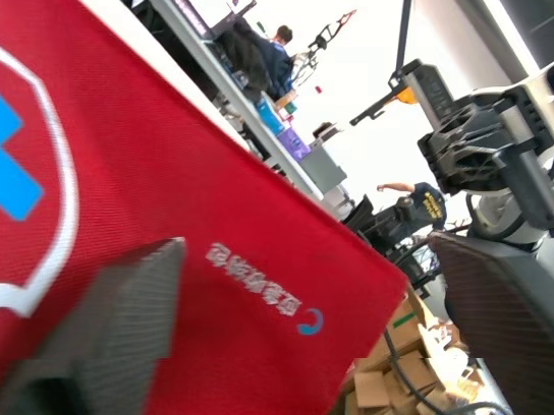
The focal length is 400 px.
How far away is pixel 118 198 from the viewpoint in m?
0.106

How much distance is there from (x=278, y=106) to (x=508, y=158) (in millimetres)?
1093

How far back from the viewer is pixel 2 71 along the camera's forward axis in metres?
0.095

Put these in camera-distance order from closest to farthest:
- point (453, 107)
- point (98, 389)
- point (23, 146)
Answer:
point (98, 389) → point (23, 146) → point (453, 107)

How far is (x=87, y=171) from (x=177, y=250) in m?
0.033

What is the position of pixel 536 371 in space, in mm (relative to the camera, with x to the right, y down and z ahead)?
(43, 27, 66)

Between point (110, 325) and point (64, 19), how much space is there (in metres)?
0.086

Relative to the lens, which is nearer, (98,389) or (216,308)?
(98,389)

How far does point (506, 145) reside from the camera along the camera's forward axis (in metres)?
0.205

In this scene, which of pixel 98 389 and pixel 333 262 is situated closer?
pixel 98 389

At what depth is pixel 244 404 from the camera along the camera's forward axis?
113 mm

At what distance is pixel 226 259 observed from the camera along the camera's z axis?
11.5 cm

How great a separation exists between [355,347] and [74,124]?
103mm

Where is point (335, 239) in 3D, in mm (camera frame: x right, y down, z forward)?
(18, 10, 123)

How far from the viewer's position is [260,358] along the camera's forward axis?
11.6 cm

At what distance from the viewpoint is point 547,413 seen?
6.4 centimetres

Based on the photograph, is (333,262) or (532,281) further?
(333,262)

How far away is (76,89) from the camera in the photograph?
0.345ft

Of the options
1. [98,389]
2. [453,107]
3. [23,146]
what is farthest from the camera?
[453,107]

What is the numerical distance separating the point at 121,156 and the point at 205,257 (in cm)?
3.6

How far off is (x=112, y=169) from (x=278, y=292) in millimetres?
57

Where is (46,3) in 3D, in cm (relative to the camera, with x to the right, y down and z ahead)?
(-6.1, -5.4, 10.5)

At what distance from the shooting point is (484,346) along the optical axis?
0.082m
